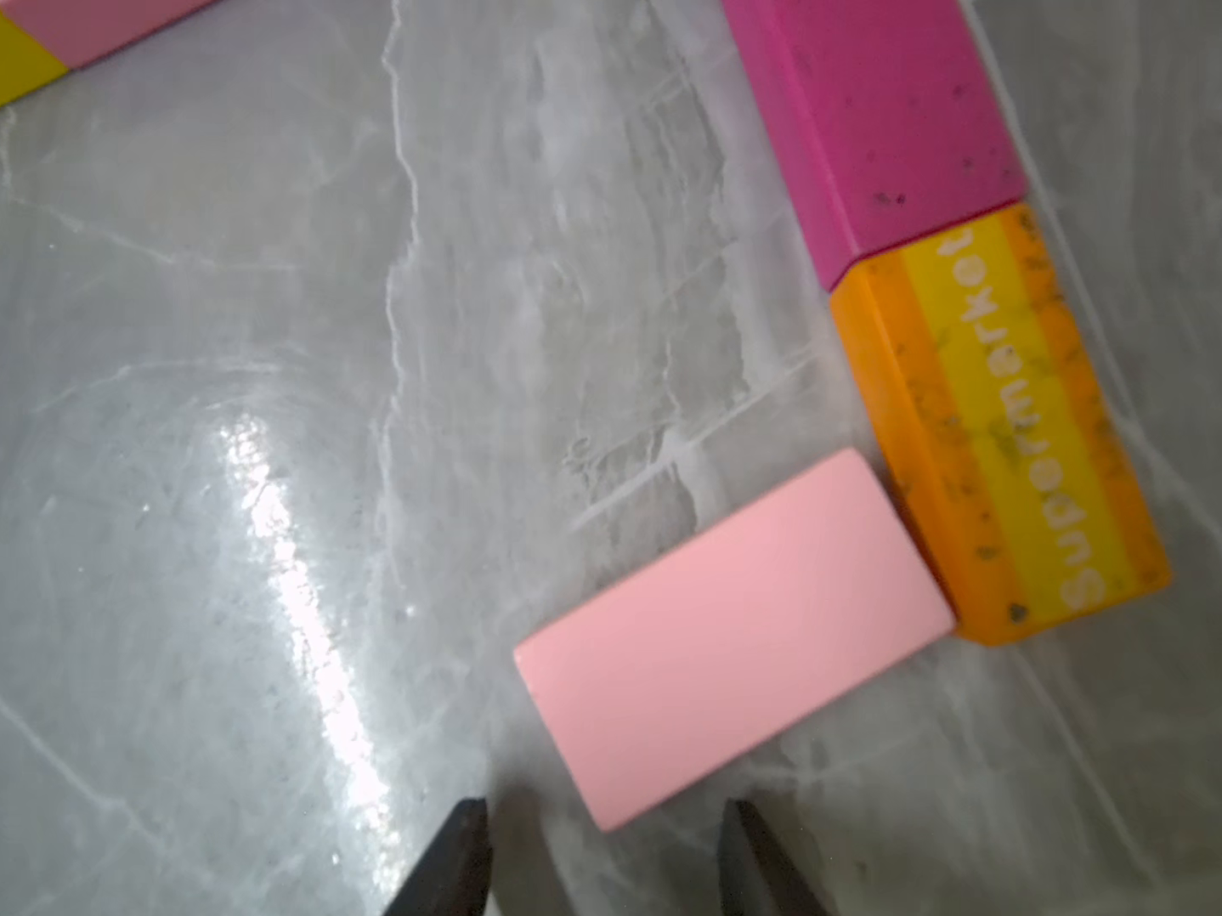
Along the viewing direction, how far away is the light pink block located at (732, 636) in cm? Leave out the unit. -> 8.5
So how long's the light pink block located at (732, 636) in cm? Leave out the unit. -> 6.0
